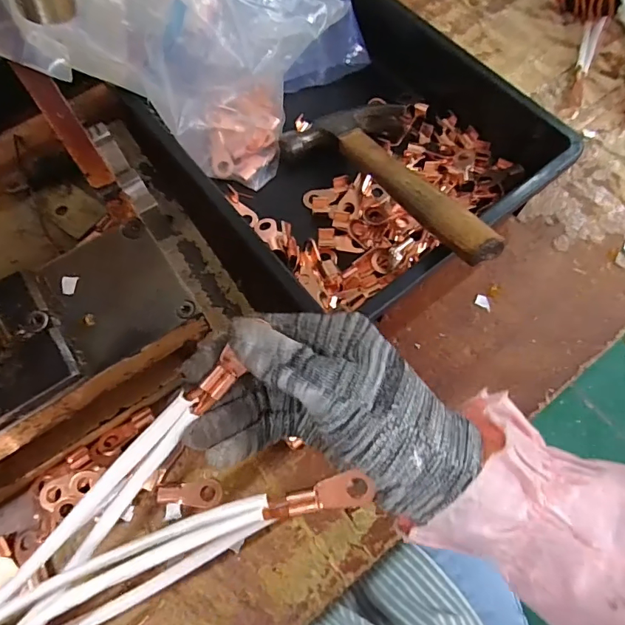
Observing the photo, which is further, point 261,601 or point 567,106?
point 567,106

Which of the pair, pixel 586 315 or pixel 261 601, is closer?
pixel 261 601

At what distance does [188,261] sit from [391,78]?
275 millimetres

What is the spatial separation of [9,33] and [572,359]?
0.418 metres

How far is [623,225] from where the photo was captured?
396 mm

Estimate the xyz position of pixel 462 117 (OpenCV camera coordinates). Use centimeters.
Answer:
(14.3, -18.6, 45.0)

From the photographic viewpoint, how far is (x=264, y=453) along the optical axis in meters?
0.331

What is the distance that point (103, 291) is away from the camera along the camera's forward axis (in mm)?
293

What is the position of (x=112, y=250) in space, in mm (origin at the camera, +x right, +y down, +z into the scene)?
(-127, -40, 301)

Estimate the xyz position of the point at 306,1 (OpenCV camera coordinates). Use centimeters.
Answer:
(-0.5, -25.8, 39.2)

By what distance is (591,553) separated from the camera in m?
0.195

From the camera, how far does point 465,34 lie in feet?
1.580

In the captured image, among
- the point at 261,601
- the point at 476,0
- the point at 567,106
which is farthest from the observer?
the point at 476,0

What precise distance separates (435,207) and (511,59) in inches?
10.36

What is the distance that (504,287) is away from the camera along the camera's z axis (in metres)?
0.381

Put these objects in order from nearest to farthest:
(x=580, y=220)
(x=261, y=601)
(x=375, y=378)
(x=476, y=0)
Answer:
(x=375, y=378), (x=261, y=601), (x=580, y=220), (x=476, y=0)

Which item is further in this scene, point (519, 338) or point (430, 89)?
point (430, 89)

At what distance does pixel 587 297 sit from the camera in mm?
377

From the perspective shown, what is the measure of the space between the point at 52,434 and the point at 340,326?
0.761ft

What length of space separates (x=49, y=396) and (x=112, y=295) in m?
0.068

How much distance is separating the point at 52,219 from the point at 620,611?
436 mm

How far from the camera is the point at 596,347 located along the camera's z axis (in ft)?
1.170

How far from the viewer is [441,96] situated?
45.9cm
